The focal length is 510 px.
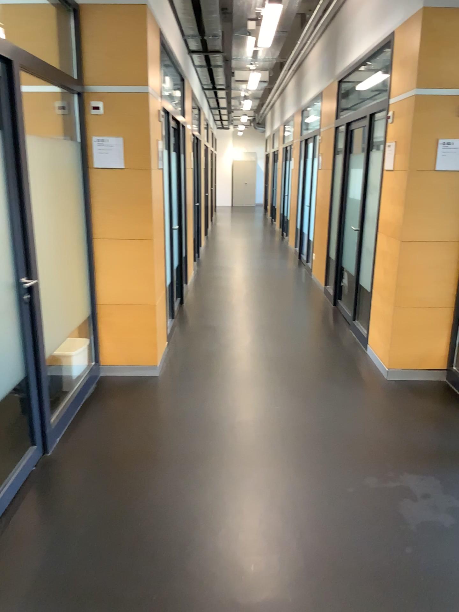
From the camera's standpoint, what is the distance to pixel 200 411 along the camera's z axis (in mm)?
3410

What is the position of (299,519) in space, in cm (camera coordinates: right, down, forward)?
(33, 102, 237)

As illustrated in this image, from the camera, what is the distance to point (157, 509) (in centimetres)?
242

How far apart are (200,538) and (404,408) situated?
1.82 metres

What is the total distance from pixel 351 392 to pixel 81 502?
2.06 meters

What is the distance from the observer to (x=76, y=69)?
342 centimetres

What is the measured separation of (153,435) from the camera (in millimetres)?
3094

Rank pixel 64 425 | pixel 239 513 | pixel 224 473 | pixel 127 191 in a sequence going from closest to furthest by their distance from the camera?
pixel 239 513
pixel 224 473
pixel 64 425
pixel 127 191

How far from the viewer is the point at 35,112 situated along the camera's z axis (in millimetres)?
3516

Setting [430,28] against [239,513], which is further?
[430,28]

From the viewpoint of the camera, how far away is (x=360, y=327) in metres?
4.57

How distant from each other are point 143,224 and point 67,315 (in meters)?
0.87

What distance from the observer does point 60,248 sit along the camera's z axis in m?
3.68

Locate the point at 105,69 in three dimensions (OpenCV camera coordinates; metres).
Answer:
(-0.83, -1.55, 3.42)

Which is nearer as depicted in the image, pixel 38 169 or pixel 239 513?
pixel 239 513

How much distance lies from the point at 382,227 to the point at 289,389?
1.46 m

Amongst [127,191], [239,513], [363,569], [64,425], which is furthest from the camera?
[127,191]

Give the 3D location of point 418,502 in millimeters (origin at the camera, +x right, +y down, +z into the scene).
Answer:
(931, 995, 2494)

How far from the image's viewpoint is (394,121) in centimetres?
371

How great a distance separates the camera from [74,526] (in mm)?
2301

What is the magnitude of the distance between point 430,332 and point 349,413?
0.98 metres

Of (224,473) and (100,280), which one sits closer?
(224,473)

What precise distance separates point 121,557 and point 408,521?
1.30 meters
